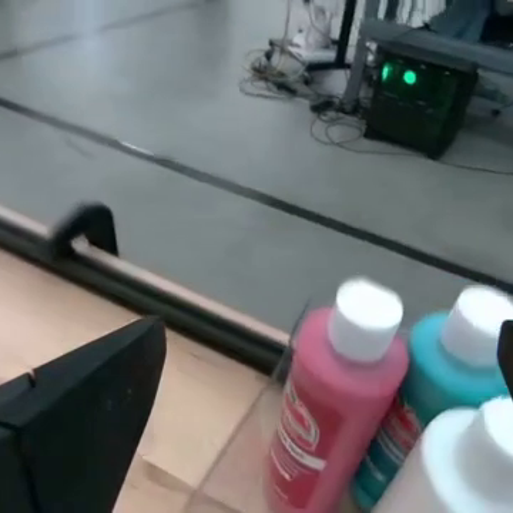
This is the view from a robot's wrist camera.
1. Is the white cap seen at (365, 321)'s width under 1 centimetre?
nope
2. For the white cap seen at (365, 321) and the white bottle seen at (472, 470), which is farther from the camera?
the white cap
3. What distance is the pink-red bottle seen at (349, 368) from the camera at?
~19.1 centimetres
